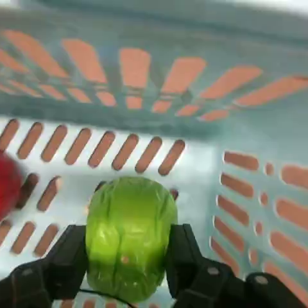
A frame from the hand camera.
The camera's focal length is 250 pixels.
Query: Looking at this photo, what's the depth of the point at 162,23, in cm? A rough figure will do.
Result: 7
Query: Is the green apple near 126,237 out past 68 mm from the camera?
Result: Yep.
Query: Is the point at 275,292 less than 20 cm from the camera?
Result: Yep.
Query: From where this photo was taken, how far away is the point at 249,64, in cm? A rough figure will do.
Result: 9
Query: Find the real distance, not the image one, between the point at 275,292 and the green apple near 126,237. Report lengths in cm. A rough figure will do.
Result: 6
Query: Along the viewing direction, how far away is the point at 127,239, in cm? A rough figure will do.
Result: 12
